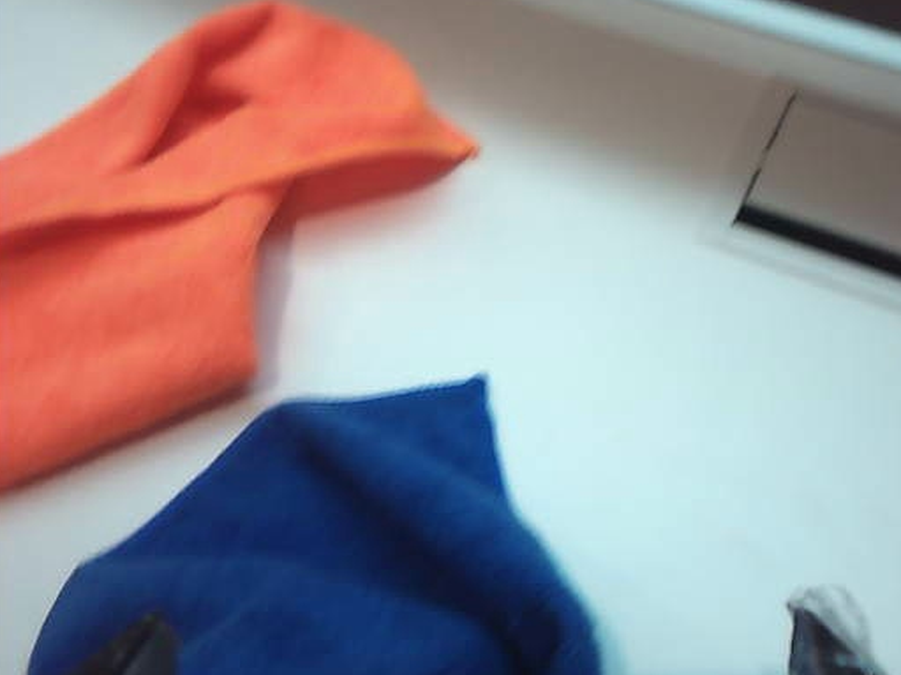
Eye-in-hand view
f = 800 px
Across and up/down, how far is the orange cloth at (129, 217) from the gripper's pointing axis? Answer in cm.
15.6 centimeters to the left, 4.5 centimeters down

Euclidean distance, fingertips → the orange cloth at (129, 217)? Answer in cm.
Approx. 26.4 centimeters

